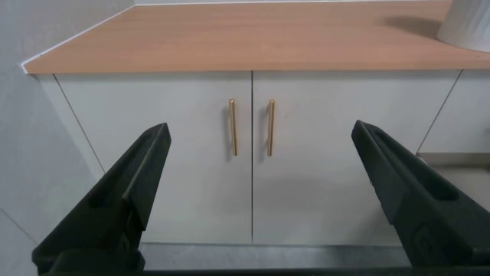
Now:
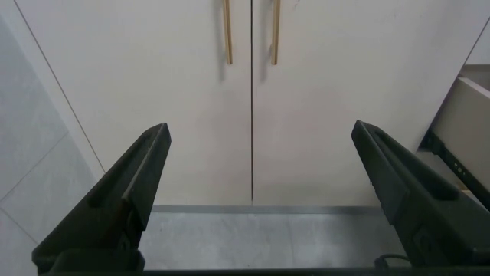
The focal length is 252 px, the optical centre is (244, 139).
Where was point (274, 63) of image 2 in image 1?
[269, 154]
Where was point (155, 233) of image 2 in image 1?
[169, 264]
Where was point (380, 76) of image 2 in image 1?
[354, 159]
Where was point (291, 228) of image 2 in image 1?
[286, 260]
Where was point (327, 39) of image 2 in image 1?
[310, 137]
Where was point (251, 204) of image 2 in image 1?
[251, 242]
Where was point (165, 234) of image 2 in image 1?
[178, 266]
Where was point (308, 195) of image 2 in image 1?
[300, 235]
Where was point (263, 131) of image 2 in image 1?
[261, 193]
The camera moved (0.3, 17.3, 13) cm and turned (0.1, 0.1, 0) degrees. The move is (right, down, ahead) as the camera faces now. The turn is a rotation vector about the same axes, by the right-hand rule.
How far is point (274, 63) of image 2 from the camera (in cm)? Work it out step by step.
Same point in image 1: (269, 154)
Lens distortion: small
Without the rotation = (269, 154) rotated by (-0.1, -0.1, 0) degrees = (269, 154)
Shift in y = 154 - 63 = 91 px
Pixels from centre = 154 - 139 = 15 px
Depth = (focal length * move down - pixels from centre * move ahead) / shift = (252 * 17.3 - 15 * 13) / 91 = (4359.6 - 195) / 91 = 4164.6 / 91 = 45.8 cm
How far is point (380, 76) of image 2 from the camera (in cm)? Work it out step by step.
Same point in image 1: (354, 159)
Lens distortion: small
Without the rotation = (354, 159) rotated by (-0.1, -0.1, 0) degrees = (353, 159)
Shift in y = 159 - 76 = 83 px
Pixels from centre = 159 - 139 = 20 px
Depth = (focal length * move down - pixels from centre * move ahead) / shift = (252 * 17.3 - 20 * 13) / 83 = (4359.6 - 260) / 83 = 4099.6 / 83 = 49.4 cm
